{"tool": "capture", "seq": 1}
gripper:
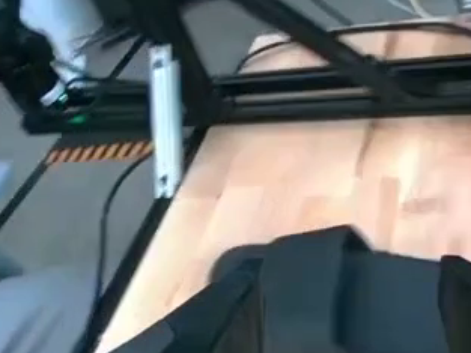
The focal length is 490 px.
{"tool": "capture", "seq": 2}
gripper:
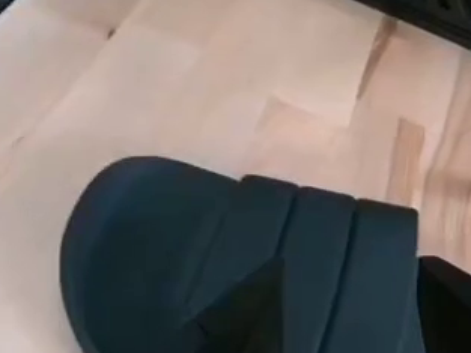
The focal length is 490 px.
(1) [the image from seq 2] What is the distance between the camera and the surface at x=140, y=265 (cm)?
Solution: 17.4
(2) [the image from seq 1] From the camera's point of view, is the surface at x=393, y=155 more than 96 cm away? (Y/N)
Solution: N
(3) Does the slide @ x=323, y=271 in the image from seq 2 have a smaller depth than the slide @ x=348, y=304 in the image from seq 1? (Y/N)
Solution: Y
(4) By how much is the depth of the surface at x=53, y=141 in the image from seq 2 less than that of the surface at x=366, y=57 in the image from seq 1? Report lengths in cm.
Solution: 21.9
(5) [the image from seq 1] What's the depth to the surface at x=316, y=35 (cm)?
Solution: 44.8
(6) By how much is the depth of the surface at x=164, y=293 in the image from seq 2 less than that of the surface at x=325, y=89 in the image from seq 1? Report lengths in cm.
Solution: 36.3
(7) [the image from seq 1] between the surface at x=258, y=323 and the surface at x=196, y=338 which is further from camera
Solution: surface at x=258, y=323
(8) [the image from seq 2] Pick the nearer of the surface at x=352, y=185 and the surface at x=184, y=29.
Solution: surface at x=352, y=185
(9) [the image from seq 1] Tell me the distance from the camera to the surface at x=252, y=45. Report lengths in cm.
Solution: 65.1
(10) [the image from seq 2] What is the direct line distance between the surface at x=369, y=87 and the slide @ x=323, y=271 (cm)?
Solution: 15.8
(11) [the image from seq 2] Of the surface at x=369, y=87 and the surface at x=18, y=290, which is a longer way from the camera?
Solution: surface at x=369, y=87
